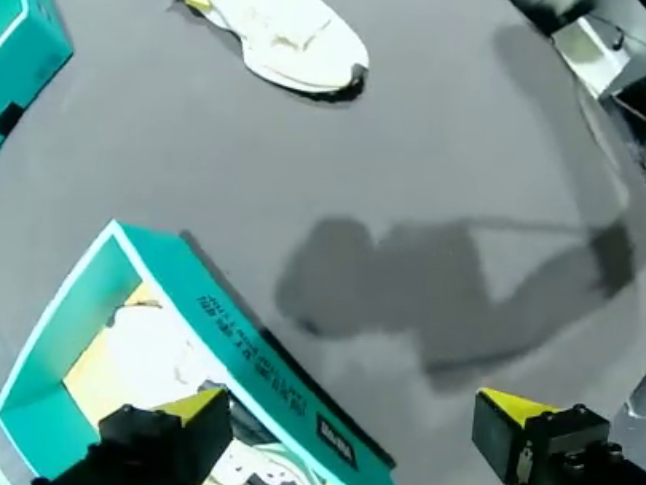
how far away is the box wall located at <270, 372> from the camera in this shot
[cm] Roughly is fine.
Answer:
about 29 centimetres
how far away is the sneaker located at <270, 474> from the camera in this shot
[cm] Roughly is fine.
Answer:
about 29 centimetres
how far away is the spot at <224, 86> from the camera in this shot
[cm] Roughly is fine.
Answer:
about 38 centimetres
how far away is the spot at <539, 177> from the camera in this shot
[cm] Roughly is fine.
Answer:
about 38 centimetres
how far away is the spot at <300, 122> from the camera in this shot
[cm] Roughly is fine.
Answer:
about 38 centimetres
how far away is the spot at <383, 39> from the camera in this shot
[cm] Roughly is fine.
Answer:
about 39 centimetres
